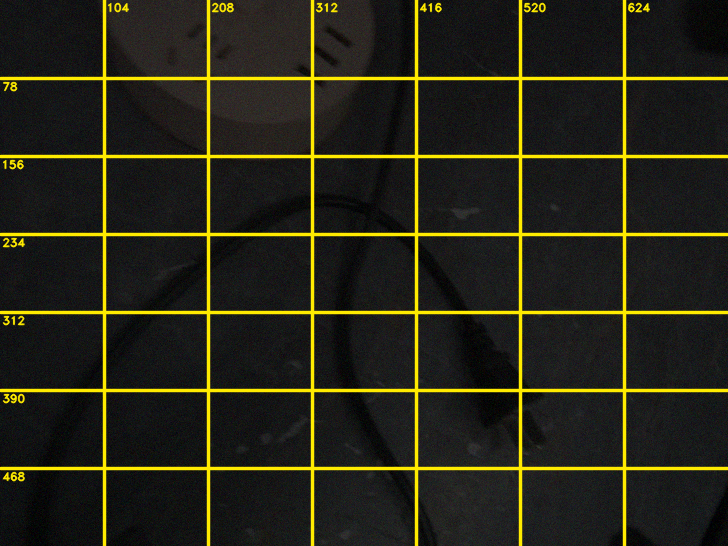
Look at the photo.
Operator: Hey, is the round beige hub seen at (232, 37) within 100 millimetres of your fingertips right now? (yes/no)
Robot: no
